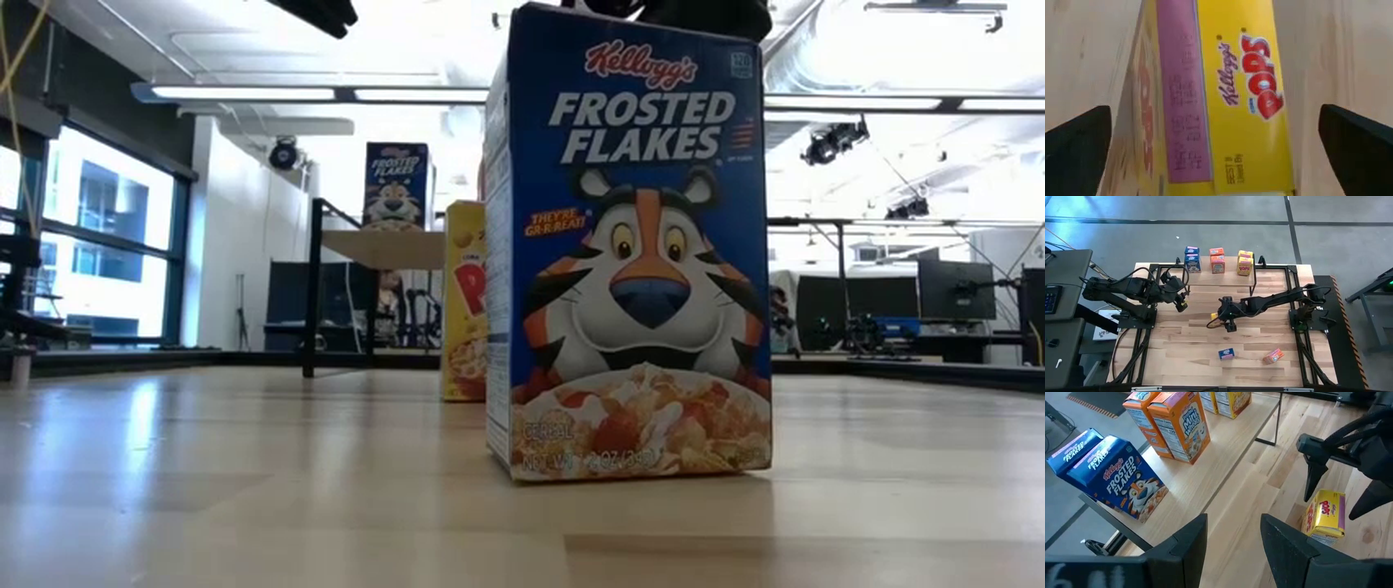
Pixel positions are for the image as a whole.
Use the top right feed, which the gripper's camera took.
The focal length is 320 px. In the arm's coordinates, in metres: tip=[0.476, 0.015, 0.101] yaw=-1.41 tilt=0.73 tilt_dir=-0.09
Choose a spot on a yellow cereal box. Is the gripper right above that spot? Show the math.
Yellow cereal box: at (1219, 130)
Where the gripper would land: (1219, 117)
Error right in the picture: about -0.007 m
Error up in the picture: about -0.008 m
Picture right, in the arm's axes = (cos(yaw), sin(yaw)) = (cos(-1.41), sin(-1.41)) = (0.160, -0.987)
Picture up, in the arm's axes = (-sin(yaw), cos(yaw)) = (0.987, 0.160)
Move = error right * picture right + error up * picture up = -0.007 * (0.160, -0.987) + (-0.008) * (0.987, 0.160) = (-0.009, 0.006) m
Target = tip + move = (0.476, 0.015) + (-0.009, 0.006) = (0.467, 0.021) m
Length of the move = sqrt((-0.009)^2 + 0.006^2) = 0.011 m
Lined up (within 0.02 m)? 0.011 < 0.02, so yes
